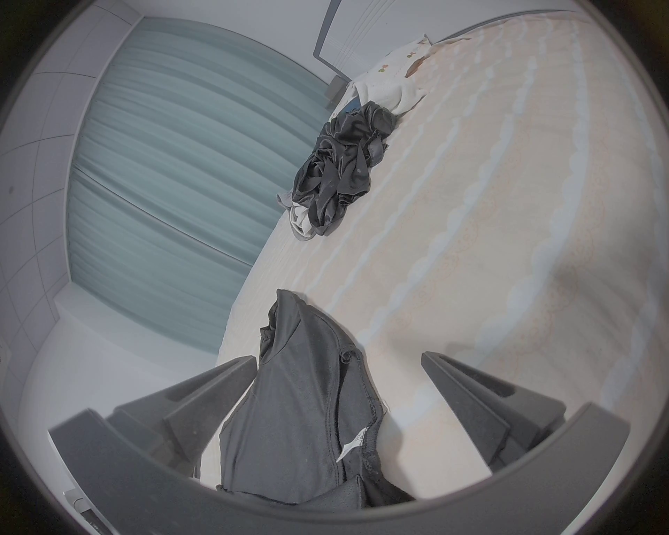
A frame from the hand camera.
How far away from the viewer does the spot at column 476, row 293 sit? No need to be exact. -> 10 cm
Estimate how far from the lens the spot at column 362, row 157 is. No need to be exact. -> 31 cm
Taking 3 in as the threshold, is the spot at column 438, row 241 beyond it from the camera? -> yes
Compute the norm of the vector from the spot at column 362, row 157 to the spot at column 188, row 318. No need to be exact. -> 236 cm
